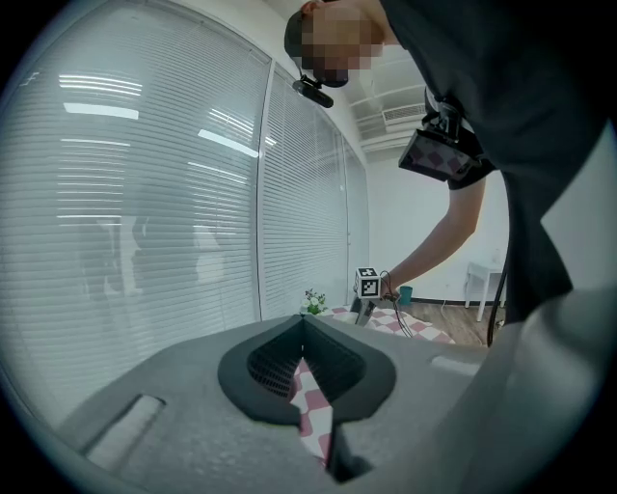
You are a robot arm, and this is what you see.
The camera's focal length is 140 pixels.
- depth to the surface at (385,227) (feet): 8
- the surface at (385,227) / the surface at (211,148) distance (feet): 8
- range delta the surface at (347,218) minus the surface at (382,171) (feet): -3
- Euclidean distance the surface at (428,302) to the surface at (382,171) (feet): 8
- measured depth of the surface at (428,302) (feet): 6
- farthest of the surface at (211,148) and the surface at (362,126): surface at (362,126)
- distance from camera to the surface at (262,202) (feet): 2
